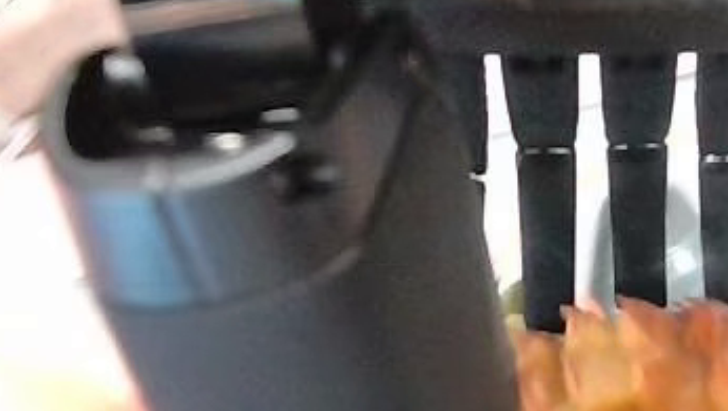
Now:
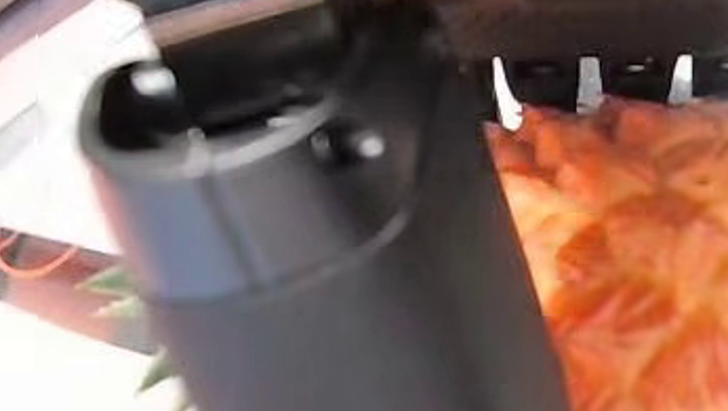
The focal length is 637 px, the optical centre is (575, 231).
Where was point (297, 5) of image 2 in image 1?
moved
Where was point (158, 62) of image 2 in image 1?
on the gripper
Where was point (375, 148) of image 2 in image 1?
moved
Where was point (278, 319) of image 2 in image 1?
moved
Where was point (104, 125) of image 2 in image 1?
on the gripper
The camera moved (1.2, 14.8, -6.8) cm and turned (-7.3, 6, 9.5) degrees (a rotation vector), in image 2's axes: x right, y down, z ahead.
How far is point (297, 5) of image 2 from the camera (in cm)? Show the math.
In image 1: it moved, so can't triangulate
Depth ≈ 5.1 cm
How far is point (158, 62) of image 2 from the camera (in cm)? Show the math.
In image 1: it moves with the camera, so can't triangulate
Depth ≈ 5.2 cm
